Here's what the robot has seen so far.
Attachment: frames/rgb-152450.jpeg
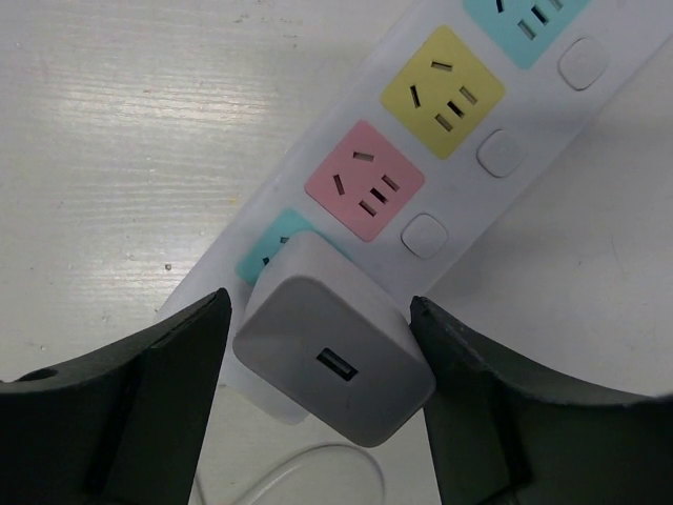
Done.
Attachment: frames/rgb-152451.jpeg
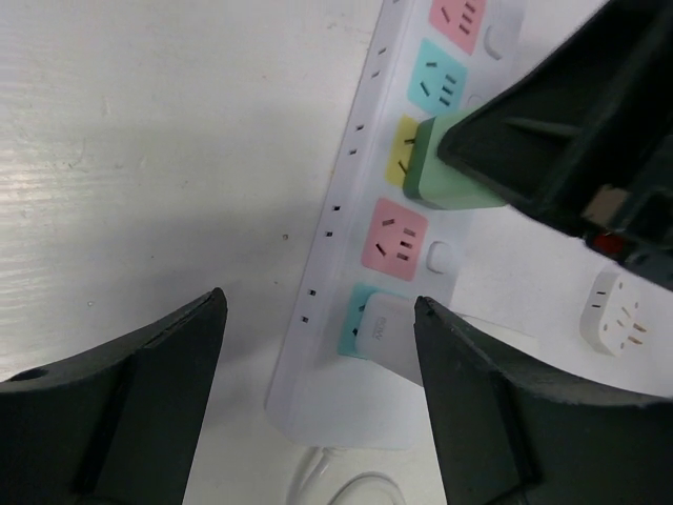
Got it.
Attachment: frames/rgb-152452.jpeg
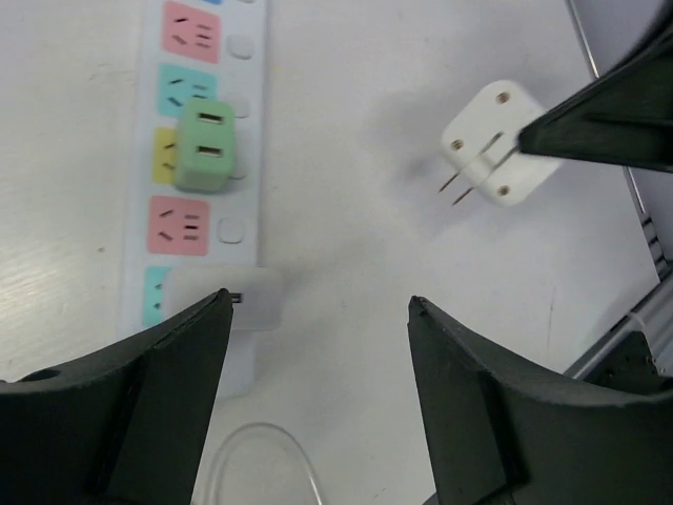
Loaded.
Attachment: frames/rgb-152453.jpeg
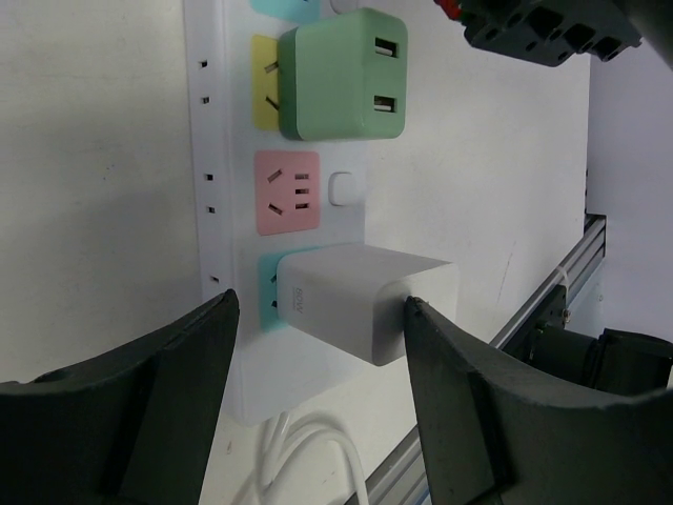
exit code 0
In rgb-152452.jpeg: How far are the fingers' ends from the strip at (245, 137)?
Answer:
16.3 centimeters.
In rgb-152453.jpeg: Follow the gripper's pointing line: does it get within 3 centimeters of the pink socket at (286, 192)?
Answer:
Yes.
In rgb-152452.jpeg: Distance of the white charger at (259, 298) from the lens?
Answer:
20.7 centimeters.
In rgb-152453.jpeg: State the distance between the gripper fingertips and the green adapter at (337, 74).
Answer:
8.0 centimeters.
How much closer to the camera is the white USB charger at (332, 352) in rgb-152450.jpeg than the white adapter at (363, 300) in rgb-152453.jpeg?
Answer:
3.0 centimeters.
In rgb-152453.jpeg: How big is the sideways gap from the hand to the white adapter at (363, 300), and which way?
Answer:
1.5 centimeters right.
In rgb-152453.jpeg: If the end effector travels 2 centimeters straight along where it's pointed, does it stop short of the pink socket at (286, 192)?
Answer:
Yes.
